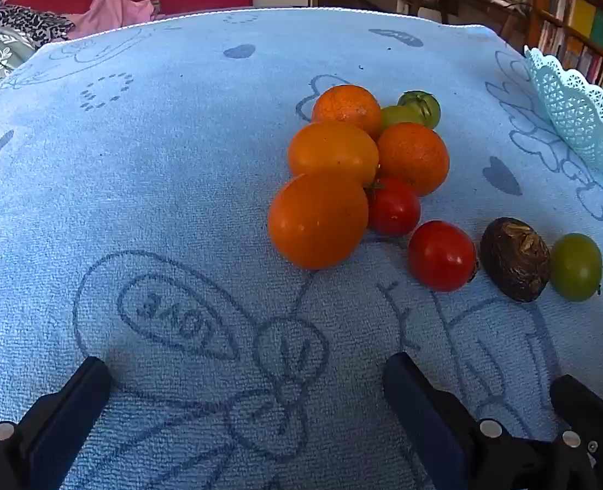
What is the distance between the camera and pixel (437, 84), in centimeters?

Its depth is about 27.1 cm.

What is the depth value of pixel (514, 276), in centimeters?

It's roughly 12.7 cm from the lens.

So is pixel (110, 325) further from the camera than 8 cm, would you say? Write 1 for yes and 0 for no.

1

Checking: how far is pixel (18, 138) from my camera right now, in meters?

Depth: 0.184 m.

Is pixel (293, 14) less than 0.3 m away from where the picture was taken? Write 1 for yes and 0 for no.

0

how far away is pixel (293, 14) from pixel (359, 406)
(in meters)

Around 0.489 m.

